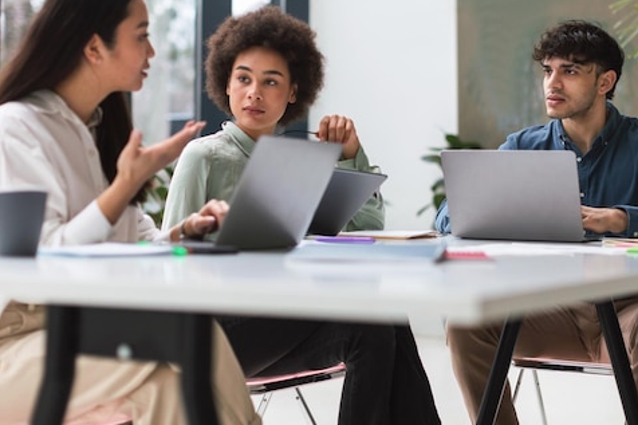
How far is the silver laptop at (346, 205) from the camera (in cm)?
232.4
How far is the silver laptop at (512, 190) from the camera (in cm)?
235.5
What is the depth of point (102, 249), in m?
1.622
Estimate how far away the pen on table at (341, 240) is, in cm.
222.1
